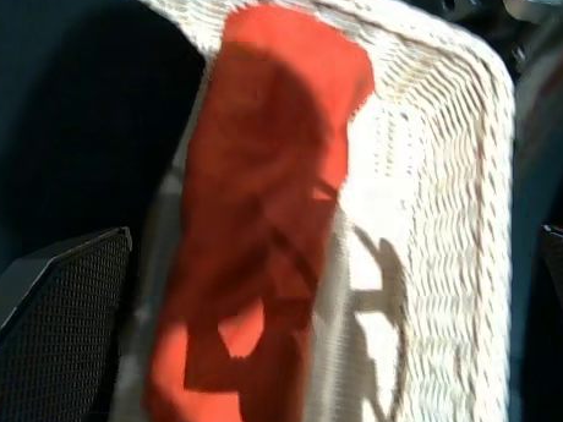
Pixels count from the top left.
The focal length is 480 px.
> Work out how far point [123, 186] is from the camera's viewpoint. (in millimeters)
252 mm
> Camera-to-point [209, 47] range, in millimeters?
282 mm
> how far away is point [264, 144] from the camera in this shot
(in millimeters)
250 mm
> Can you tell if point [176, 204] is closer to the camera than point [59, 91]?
no
